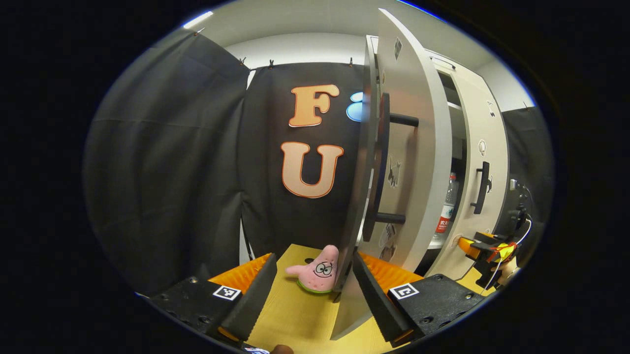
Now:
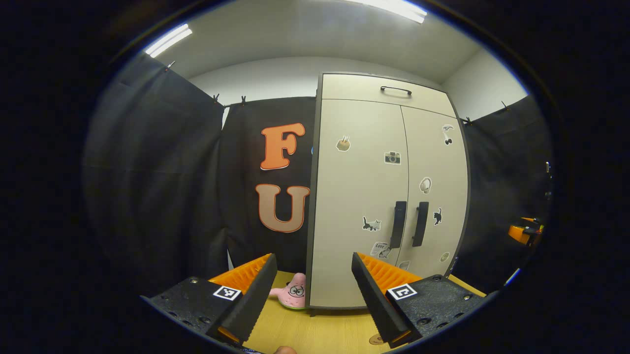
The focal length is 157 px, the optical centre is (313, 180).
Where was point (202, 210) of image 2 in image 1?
[216, 169]
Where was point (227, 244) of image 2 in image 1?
[241, 211]
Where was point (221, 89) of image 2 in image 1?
[250, 55]
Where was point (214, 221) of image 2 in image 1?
[229, 183]
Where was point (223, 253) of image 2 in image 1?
[236, 223]
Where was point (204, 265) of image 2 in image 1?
[211, 238]
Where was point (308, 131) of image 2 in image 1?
[343, 91]
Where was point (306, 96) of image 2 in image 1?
[339, 62]
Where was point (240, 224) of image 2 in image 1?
[259, 189]
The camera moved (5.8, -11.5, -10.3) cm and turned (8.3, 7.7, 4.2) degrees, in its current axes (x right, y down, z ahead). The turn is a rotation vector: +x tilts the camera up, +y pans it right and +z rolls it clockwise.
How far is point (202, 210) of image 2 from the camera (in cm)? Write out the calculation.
Match in image 1: (216, 169)
Lens distortion: too large to triangulate
Depth by eye ≈ 67.5 cm
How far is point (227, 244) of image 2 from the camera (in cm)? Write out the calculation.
Match in image 1: (241, 211)
Lens distortion: too large to triangulate
Depth by eye ≈ 79.4 cm
